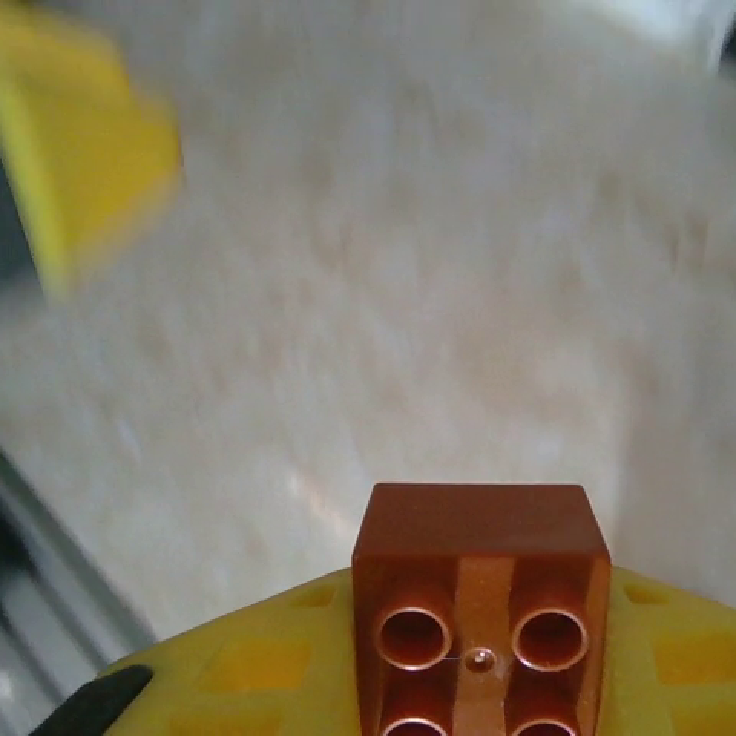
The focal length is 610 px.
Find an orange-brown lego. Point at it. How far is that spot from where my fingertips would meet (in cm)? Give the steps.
Where the fingertips would meet: pixel (464, 602), depth: about 9.3 cm
Orange-brown lego: pixel (482, 581), depth: about 6.8 cm
Forward = object depth - fingertip depth = 6.8 - 9.3 = -2.5 cm
Right of the fingertips: about 0.2 cm
Down from the fingertips: about -1.2 cm
Distance = sqrt(forward^2 + right^2 + down^2) = sqrt((-2.5)^2 + 0.2^2 + (-1.2)^2) = 2.8 cm
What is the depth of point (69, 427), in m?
0.297
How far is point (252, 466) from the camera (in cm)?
26.5
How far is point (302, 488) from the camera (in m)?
0.257
